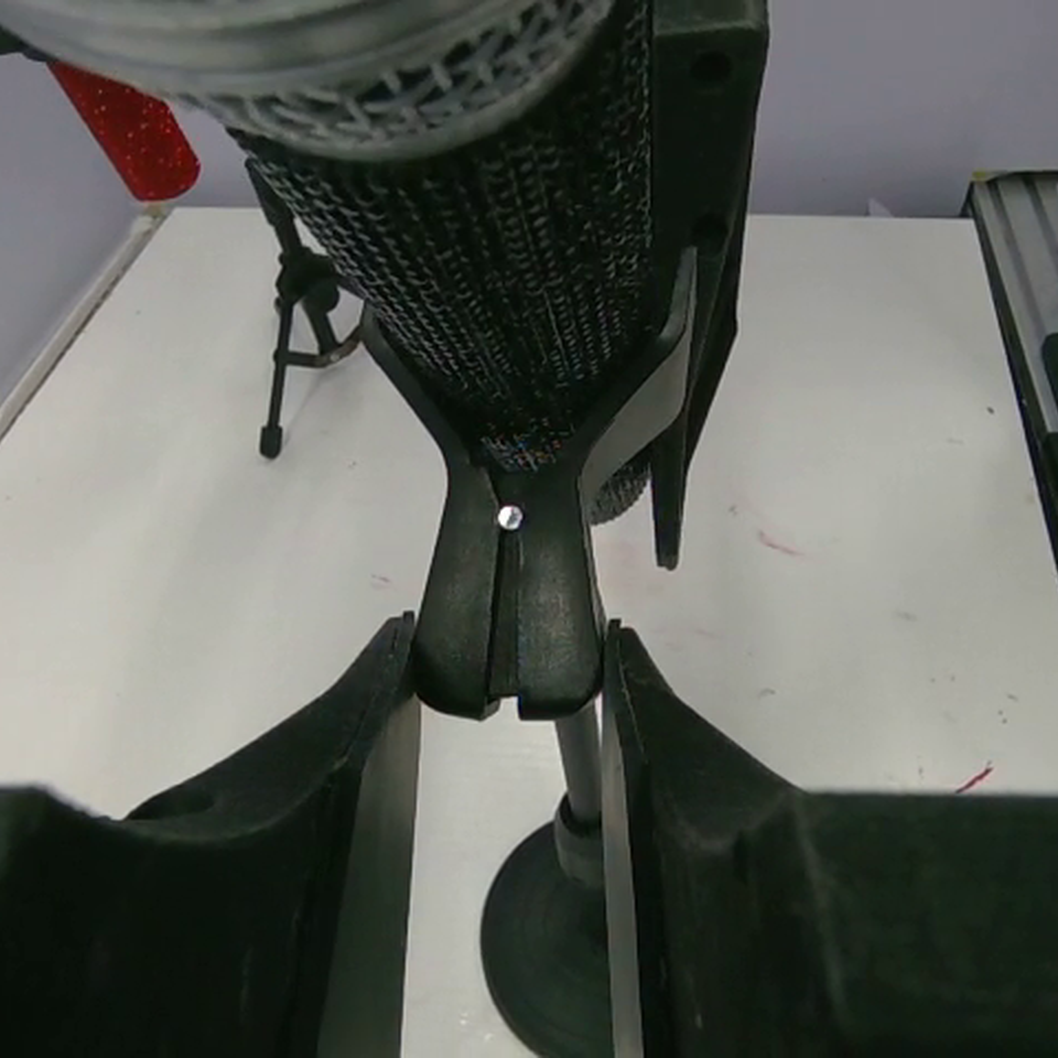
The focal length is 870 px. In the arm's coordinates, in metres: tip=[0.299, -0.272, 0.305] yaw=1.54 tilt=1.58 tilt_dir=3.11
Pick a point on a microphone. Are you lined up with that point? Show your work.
Microphone: at (457, 144)
Going straight down, the gripper lands at: (517, 648)
Gap right in the image ≈ 0.006 m, after correcting for the viewing angle (in raw pixels, the point is left of the landing spot)
Gap up in the image ≈ -0.001 m
Image right, in the arm's axes = (cos(yaw), sin(yaw)) = (cos(1.54), sin(1.54)) = (0.031, 1.000)
Image up, in the arm's axes = (-sin(yaw), cos(yaw)) = (-1.000, 0.031)
Move = gap right × image right + gap up × image up = 0.006 × (0.031, 1.000) + (-0.001) × (-1.000, 0.031) = (0.001, 0.006) m
Goal = tip + move = (0.299, -0.272) + (0.001, 0.006) = (0.300, -0.266) m
Distance to move = √(0.001² + 0.006²) = 0.006 m
Lined up (within 0.02 m)? 0.006 < 0.02, so yes
